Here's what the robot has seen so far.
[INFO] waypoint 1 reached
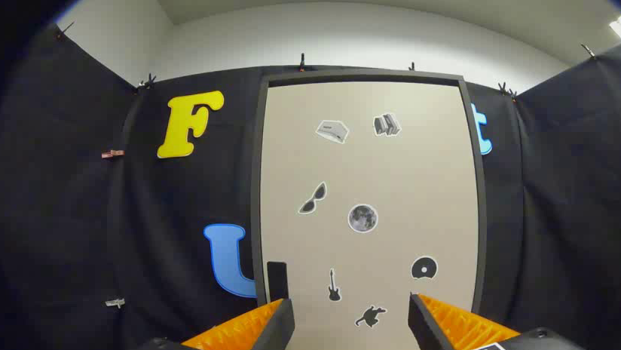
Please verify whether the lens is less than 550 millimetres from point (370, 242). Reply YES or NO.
YES
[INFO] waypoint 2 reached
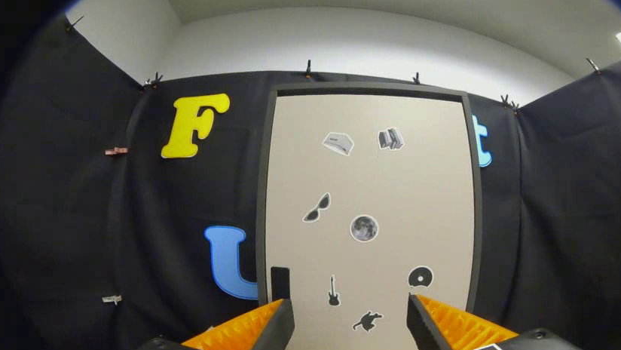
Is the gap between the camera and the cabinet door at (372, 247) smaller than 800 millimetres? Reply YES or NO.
YES
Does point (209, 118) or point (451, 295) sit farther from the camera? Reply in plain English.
Point (209, 118) is further.
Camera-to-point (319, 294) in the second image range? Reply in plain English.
About 333 millimetres from the camera.
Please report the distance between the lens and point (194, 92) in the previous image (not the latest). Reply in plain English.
It's roughly 870 millimetres from the lens.
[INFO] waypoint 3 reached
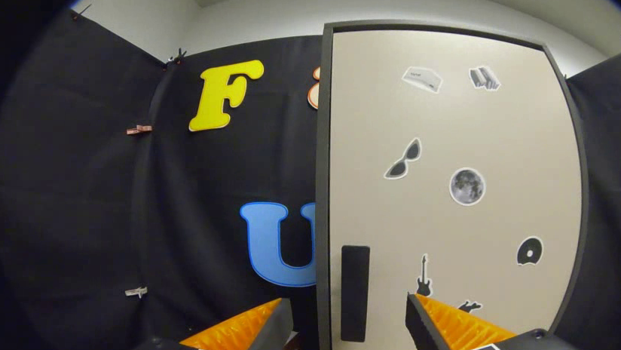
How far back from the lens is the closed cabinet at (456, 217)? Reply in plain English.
Roughly 223 millimetres from the viewpoint.
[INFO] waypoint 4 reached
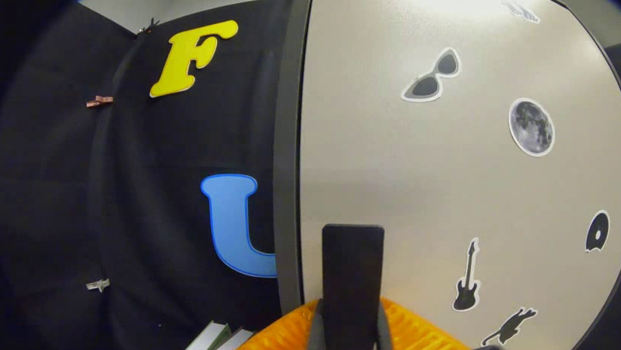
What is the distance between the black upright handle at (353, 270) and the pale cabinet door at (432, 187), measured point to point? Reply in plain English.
~68 millimetres
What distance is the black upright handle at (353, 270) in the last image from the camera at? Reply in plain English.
I'd say 103 millimetres.
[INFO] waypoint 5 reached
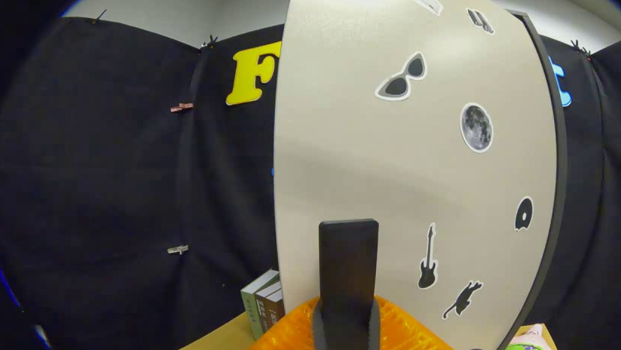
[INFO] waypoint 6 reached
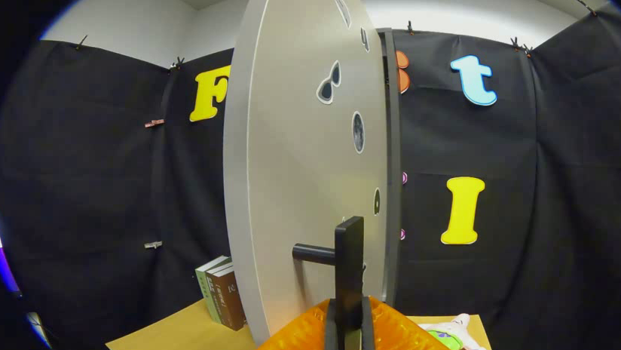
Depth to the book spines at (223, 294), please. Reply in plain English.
I'd say 603 millimetres.
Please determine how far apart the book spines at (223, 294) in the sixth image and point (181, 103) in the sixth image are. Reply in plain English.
It comes to 948 millimetres.
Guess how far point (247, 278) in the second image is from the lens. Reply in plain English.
730 millimetres from the camera.
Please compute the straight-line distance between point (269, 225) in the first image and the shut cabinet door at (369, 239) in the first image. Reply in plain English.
Roughly 145 millimetres in a straight line.
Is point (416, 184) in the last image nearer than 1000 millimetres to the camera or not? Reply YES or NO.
YES
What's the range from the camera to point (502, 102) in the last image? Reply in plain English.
It's about 710 millimetres away.
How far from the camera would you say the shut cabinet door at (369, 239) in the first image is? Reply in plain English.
Its depth is about 323 millimetres.
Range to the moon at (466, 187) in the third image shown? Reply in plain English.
About 223 millimetres from the camera.
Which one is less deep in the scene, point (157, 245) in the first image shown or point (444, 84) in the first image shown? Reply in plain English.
Point (444, 84) in the first image shown, it seems.
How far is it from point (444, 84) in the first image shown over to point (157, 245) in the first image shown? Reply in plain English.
Around 978 millimetres, point to point.
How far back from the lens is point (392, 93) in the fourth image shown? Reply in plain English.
Maybe 131 millimetres.
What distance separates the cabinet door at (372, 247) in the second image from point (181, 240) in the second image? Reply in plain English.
They're about 702 millimetres apart.
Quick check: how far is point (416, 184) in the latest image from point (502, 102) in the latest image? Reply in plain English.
Around 530 millimetres, point to point.
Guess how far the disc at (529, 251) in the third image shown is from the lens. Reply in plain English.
Depth: 184 millimetres.
